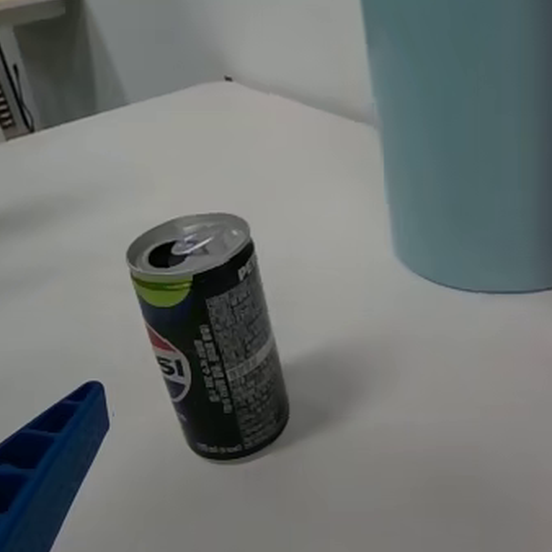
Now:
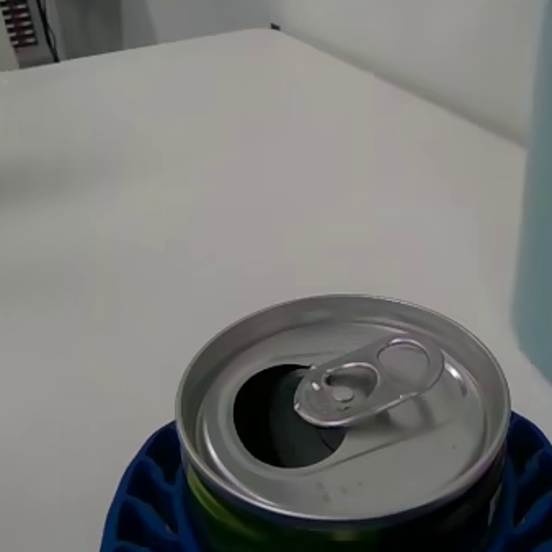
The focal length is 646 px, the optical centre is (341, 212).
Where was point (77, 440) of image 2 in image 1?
[112, 337]
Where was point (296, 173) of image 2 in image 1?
[247, 178]
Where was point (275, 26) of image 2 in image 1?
[227, 78]
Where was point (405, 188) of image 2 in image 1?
[326, 177]
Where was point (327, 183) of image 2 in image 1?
[269, 181]
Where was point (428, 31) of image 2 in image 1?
[340, 65]
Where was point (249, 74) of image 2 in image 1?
[208, 116]
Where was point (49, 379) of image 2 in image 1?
[88, 312]
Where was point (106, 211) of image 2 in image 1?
[110, 219]
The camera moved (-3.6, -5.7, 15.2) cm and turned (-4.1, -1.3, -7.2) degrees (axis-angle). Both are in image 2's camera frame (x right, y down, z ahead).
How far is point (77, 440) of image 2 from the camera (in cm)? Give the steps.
Same point in image 1: (112, 337)
Lens distortion: small
Without the rotation = (112, 337) rotated by (4.1, 1.3, 7.2) degrees = (120, 261)
Shift in y = 261 - 440 = -179 px
Pixels from centre = 261 - 212 = 49 px
Depth = (focal length * move down - pixels from centre * move ahead) / shift = (646 * (-5.7) - 49 * 15.2) / (-179) = (-3682.2 - 744.8) / (-179) = -4427 / (-179) = 24.7 cm
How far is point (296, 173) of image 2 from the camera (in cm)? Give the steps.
Same point in image 1: (247, 178)
Lens distortion: small
Without the rotation = (247, 178) rotated by (4.1, 1.3, 7.2) degrees = (269, 121)
Shift in y = 121 - 173 = -52 px
Pixels from centre = 121 - 212 = -91 px
Depth = (focal length * move down - pixels from centre * move ahead) / shift = (646 * (-5.7) - (-91) * 15.2) / (-52) = (-3682.2 - (-1383.2)) / (-52) = -2299 / (-52) = 44.2 cm
